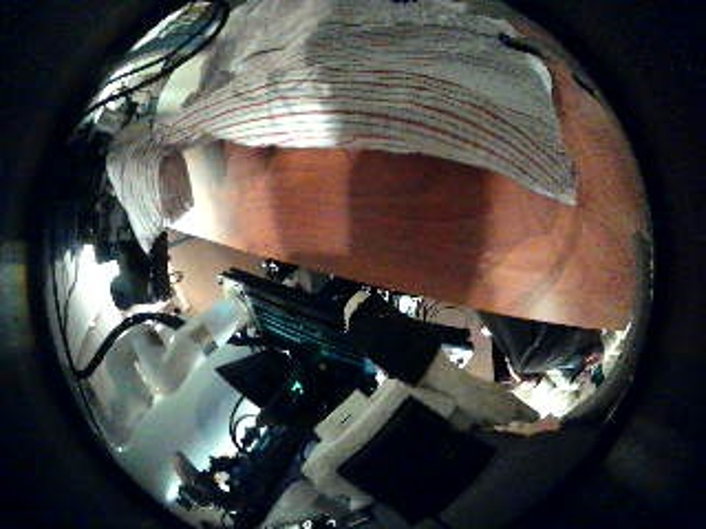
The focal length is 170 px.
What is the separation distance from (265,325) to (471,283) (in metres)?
0.444

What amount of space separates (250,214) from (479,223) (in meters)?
0.234

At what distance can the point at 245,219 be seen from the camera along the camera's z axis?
19.1 centimetres

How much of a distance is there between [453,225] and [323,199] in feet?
0.355

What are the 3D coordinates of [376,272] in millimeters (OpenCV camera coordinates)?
(26, 11, 149)

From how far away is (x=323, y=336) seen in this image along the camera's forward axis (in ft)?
1.029

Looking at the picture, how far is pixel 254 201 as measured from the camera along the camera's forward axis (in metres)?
0.173

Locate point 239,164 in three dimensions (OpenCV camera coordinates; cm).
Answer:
(-13.0, -11.6, 16.1)

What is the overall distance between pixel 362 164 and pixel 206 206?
275mm

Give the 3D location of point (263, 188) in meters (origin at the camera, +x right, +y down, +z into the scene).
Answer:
(-0.091, -0.078, 0.161)

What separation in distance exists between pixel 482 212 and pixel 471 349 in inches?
8.57

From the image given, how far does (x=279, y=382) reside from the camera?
1.129ft

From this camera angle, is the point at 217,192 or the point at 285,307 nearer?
the point at 217,192

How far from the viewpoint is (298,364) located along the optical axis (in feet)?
1.117

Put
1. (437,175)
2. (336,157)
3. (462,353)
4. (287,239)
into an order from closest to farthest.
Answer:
(437,175)
(336,157)
(287,239)
(462,353)

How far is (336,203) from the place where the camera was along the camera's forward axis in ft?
0.453

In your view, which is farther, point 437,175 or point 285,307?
point 285,307

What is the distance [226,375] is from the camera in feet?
0.965

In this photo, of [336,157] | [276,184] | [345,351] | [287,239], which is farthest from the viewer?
[345,351]

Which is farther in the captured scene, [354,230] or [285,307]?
[285,307]

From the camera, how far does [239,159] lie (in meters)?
0.158

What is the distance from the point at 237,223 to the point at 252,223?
0.120 ft

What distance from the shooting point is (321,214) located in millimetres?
148
